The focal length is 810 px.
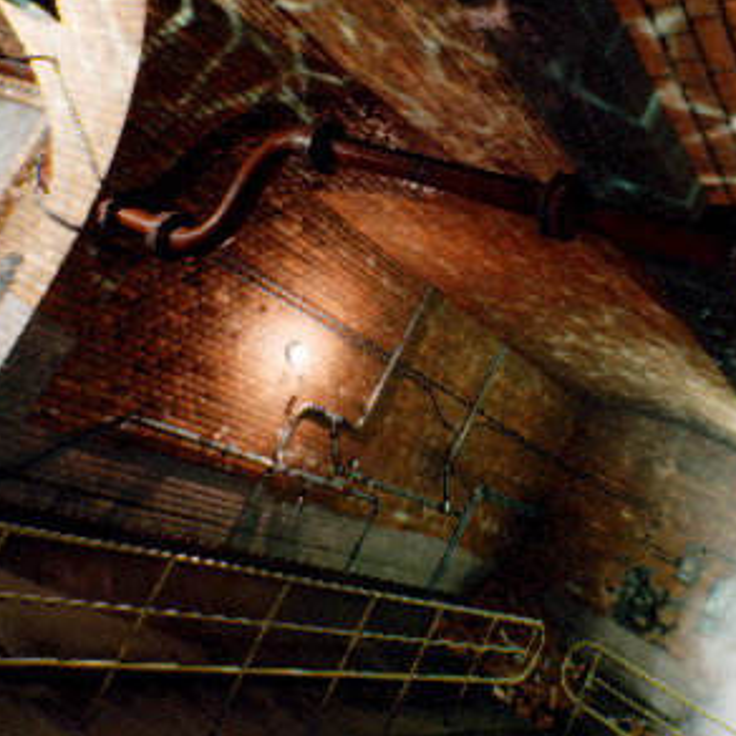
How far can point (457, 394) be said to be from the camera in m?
11.7

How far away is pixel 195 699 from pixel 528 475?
7.97 m

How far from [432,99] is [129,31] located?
2.21 metres

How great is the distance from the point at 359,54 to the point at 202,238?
1.74 meters

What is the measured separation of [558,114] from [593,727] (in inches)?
434

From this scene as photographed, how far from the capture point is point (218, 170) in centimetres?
671

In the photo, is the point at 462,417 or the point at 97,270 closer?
the point at 97,270

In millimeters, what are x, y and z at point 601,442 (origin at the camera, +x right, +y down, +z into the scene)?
(4179, 1236, 14301)

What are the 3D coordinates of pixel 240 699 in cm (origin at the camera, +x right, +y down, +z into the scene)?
(-107, 284, 775)

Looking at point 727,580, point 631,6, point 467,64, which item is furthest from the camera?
point 727,580

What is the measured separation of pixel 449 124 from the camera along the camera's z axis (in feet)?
17.8

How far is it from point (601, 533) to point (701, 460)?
2.10 meters

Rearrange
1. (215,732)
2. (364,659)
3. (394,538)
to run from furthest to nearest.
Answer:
1. (394,538)
2. (364,659)
3. (215,732)

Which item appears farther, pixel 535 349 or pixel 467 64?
pixel 535 349

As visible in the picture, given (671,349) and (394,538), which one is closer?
(671,349)

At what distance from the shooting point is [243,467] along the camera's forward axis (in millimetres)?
9193

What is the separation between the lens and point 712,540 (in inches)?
504

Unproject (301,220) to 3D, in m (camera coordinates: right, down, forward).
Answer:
(-0.68, -1.60, 8.48)

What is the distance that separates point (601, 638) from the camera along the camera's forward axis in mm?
13376

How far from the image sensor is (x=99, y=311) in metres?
7.28

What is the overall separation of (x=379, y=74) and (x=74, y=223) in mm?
2838

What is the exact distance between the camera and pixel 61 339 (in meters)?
6.91

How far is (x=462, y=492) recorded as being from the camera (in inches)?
499
